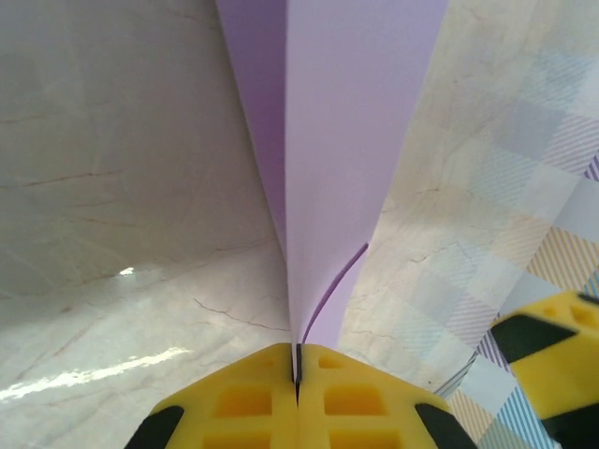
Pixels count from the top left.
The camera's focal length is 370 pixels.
Camera-to-point 100,299 range? Answer: The depth is 0.088 metres.
How far does the camera sit from point 598,332? Answer: Roughly 0.131 metres.
What's the as-the-crow-flies distance from point 100,299 to point 598,332? Answer: Roughly 0.163 metres.
From the viewpoint of this shot, is point 518,72 under 0.3 metres away? Return a boolean. Answer: true
Please tell me the depth of point 357,187 as seen from the camera. Answer: Point 357,187 sits about 0.141 metres away.
Where along the depth axis is point 377,225, counting from the camera? Answer: I'd say 0.167 metres.
Now determine: point 44,224 or point 590,282, which is farther from the camera? Answer: Farther: point 590,282
What distance is there between point 377,225 and point 590,282? Answer: The distance is about 0.593 metres.
